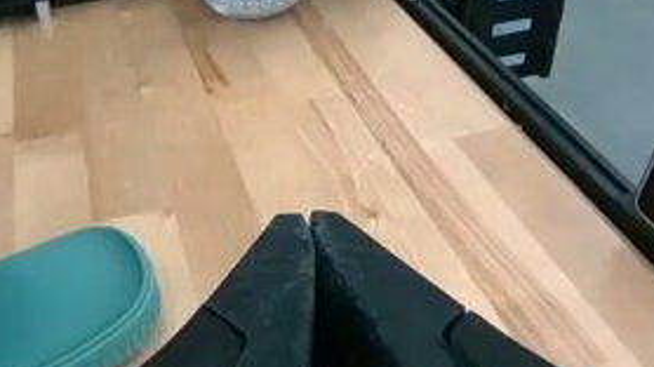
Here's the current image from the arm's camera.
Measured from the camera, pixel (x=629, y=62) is 2.32 meters away.
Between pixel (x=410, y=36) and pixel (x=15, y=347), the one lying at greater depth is pixel (x=410, y=36).
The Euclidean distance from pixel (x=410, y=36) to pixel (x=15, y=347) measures 0.40 meters.
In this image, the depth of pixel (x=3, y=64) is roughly 0.60 meters.
